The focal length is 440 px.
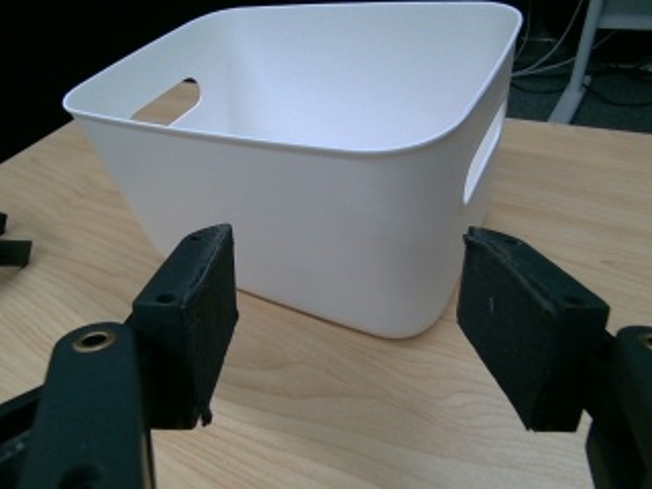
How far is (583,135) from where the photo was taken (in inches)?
16.22

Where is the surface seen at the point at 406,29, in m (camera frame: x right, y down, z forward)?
(0.057, -0.152, 0.313)

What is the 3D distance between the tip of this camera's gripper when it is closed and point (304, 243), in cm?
12.7

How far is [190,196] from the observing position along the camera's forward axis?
10.29 inches

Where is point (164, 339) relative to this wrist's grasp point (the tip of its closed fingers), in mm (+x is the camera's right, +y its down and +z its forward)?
(-32, 9, -42)

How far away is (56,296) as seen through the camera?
0.366 m

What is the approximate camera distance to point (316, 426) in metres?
0.251

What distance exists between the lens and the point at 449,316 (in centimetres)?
29.1

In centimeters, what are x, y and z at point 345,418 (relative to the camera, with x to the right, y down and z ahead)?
(1.1, 9.9, 25.2)

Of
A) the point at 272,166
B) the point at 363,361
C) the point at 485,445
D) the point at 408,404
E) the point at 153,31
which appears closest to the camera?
the point at 272,166

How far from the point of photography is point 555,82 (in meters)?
1.758

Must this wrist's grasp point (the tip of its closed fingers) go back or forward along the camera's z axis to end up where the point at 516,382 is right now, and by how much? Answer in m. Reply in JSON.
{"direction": "back", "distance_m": 0.031}

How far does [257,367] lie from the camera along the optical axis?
0.937 feet

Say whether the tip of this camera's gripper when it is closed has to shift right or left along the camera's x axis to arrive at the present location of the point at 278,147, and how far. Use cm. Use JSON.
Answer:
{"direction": "left", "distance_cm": 2.7}

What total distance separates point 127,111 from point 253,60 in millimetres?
123

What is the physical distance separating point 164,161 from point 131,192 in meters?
0.066

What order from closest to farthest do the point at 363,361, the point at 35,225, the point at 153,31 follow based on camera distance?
the point at 363,361 < the point at 35,225 < the point at 153,31

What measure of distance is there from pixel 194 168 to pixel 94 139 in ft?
0.274

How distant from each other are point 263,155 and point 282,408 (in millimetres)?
150

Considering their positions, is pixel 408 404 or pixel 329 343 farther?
pixel 329 343

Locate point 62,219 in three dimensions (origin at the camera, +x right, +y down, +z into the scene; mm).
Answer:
(-275, -27, 452)

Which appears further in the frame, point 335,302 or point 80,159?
point 80,159

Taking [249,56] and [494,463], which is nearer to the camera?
[494,463]

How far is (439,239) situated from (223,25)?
11.01 inches

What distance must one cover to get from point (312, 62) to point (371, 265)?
21.5cm

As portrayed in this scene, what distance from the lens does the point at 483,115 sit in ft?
0.688

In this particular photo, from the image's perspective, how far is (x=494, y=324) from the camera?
89 mm
